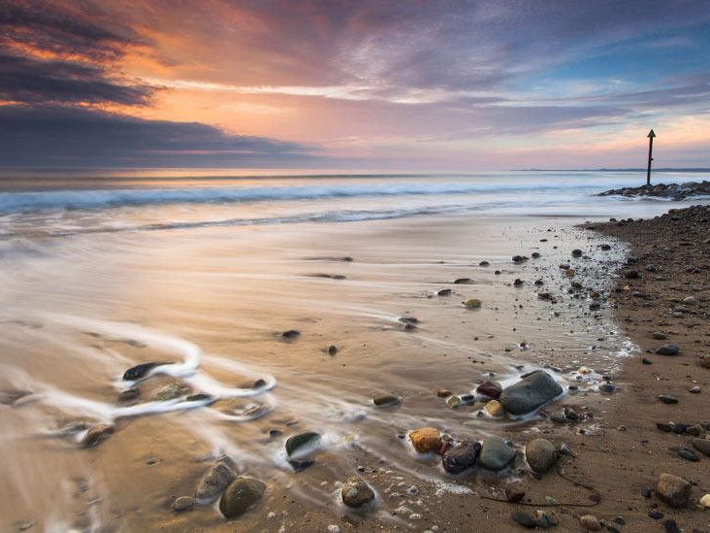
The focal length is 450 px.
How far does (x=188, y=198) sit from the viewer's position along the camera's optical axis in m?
22.6

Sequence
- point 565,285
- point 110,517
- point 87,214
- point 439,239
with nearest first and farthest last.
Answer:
1. point 110,517
2. point 565,285
3. point 439,239
4. point 87,214

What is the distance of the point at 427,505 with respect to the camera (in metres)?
1.86

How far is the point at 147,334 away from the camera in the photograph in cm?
413

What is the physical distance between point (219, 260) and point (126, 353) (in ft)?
13.7

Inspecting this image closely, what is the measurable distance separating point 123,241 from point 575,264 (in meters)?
9.25

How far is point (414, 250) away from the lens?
27.1ft

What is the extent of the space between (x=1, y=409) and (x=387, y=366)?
250 centimetres

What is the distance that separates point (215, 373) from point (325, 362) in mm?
794

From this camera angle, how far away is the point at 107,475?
7.18 ft

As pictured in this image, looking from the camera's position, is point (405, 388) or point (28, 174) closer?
point (405, 388)

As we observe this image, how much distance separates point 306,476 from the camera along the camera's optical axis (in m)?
2.08

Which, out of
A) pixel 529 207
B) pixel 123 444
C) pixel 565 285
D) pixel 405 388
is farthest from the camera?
pixel 529 207

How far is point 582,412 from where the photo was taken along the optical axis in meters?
2.48

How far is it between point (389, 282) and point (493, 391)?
127 inches

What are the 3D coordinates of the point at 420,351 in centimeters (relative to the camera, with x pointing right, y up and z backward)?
(51, -66, -346)

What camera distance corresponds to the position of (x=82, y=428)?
2.62m

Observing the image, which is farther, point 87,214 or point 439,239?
point 87,214

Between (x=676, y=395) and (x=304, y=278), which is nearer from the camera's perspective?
(x=676, y=395)

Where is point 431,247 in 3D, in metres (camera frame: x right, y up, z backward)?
(1.49, 0.38, -8.69)

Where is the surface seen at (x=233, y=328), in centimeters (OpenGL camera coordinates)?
(-114, -58, -423)

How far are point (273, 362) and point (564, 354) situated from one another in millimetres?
2181

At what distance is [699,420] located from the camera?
230 centimetres
